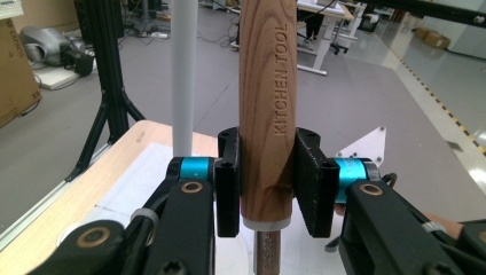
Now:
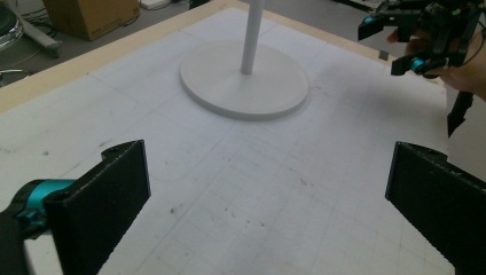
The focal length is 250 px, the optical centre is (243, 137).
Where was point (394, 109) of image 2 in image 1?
[329, 251]
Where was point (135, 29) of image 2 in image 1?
[38, 117]
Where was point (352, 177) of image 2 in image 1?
out of view
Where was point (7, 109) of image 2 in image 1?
out of view
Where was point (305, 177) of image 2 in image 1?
out of view
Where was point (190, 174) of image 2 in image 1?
out of view
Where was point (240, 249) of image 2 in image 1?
out of view
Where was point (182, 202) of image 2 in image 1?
out of view
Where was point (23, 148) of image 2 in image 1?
out of view
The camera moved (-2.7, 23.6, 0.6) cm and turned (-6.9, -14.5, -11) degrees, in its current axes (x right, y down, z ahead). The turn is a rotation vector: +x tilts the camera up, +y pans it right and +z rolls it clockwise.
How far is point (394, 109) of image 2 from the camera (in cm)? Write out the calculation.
Same point in image 1: (329, 251)
Lens distortion: small
Corrected for the turn = (329, 251) rotated by (6.9, 14.5, 11) degrees = (377, 248)
Shift in y = 248 - 109 = 139 px
Pixels from centre = 248 - 137 = 111 px
Depth = (focal length · move down - pixels from centre · move ahead) / shift = (250 · 23.6 - 111 · 0.6) / 139 = (5900 - 66.6) / 139 = 5833.4 / 139 = 42.0 cm
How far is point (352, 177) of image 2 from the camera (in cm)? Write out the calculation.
Same point in image 1: out of view, so can't triangulate
Depth by eye ≈ 30.2 cm
